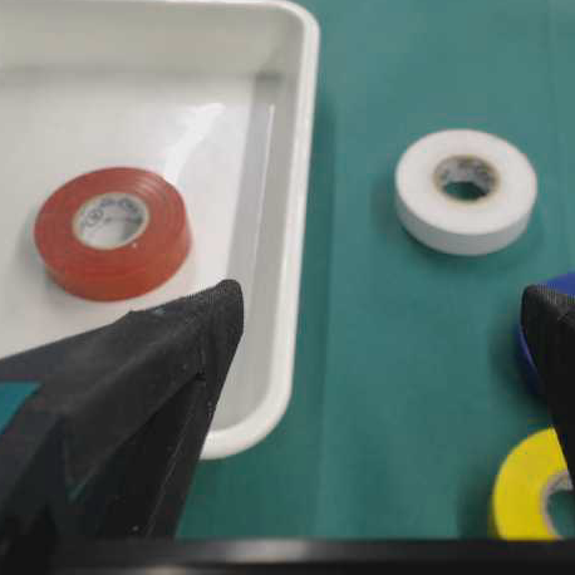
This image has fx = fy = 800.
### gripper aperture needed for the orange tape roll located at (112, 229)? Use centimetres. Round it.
7

